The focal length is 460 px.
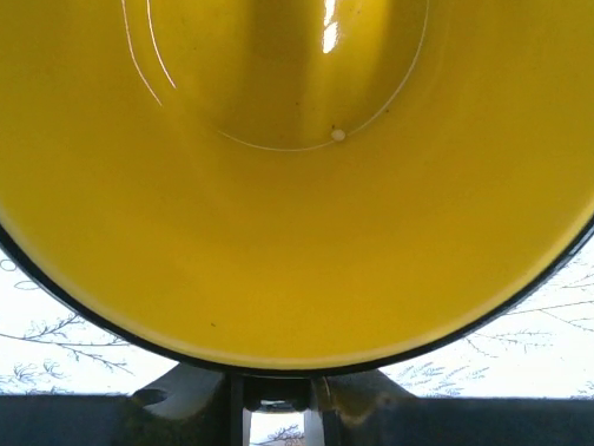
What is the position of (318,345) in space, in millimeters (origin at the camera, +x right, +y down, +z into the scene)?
(4, 21, 79)

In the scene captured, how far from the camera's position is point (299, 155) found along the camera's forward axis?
137mm

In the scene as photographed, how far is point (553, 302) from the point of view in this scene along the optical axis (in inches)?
8.16

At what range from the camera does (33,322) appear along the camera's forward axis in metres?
0.194

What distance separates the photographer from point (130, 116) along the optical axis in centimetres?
11.1

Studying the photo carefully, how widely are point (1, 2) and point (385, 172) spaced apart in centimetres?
8.5

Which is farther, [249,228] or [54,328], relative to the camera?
[54,328]

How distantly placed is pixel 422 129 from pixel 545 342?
154 millimetres

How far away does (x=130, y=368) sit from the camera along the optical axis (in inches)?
8.20

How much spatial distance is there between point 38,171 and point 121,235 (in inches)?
0.71

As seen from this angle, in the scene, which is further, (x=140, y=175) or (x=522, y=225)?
(x=140, y=175)

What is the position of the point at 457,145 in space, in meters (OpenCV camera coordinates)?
(0.037, -0.018, 0.107)

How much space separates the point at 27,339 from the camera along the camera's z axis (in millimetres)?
198

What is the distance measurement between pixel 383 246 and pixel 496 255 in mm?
24

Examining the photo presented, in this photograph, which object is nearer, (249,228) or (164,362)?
(249,228)

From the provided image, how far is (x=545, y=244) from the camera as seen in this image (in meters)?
0.076

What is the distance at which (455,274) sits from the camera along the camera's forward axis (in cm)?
8.5

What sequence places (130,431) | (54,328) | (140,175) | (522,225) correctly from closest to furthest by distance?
(130,431)
(522,225)
(140,175)
(54,328)

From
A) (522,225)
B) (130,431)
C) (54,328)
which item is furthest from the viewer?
(54,328)

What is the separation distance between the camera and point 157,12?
12.3 cm

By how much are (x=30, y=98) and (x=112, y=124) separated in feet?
0.074

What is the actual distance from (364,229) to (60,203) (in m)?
0.062

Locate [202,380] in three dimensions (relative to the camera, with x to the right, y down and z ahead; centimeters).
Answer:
(-1.7, 2.8, 8.1)
